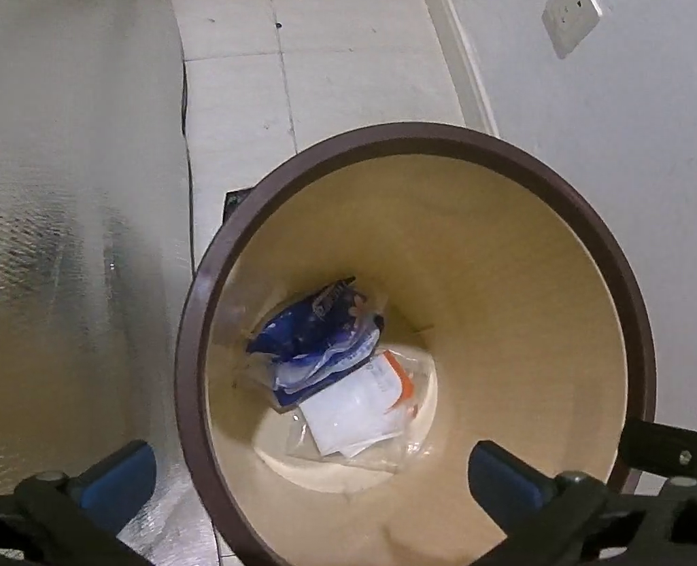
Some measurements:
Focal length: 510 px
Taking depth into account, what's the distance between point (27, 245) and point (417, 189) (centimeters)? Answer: Somewhere around 21 centimeters.
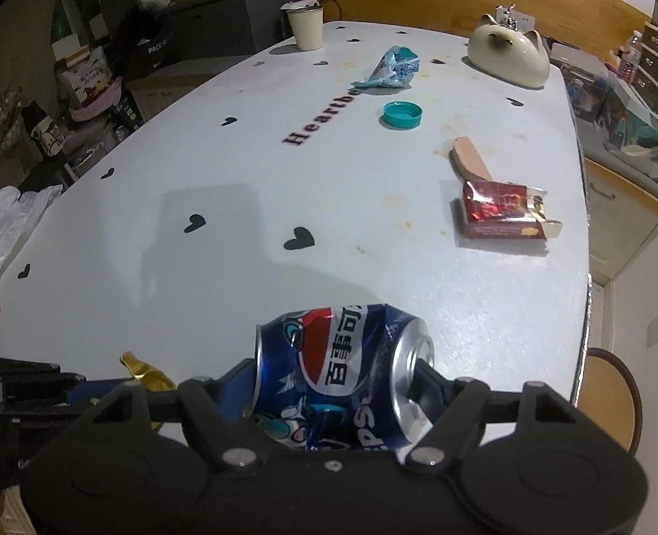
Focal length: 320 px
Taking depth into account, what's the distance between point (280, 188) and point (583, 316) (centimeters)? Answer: Somewhere around 31 centimeters.
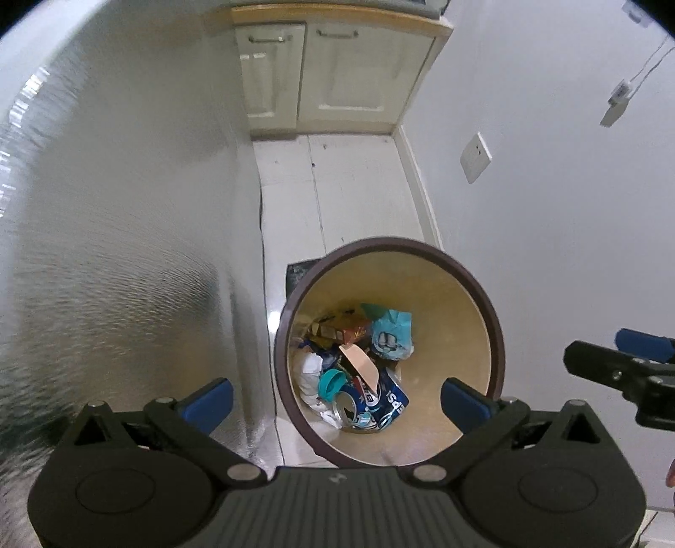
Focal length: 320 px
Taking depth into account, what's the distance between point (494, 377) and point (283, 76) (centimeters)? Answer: Somewhere around 86 centimeters.
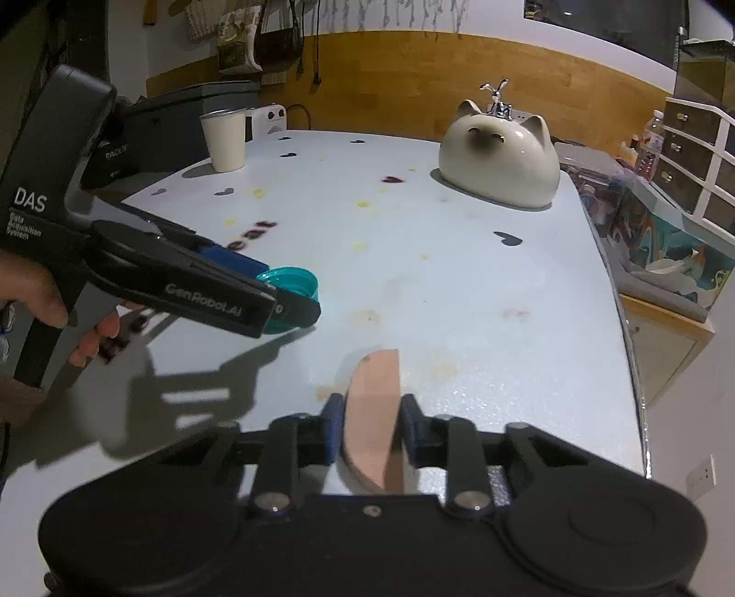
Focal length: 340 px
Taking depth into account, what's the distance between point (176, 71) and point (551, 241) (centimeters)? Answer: Somewhere around 212 centimeters.
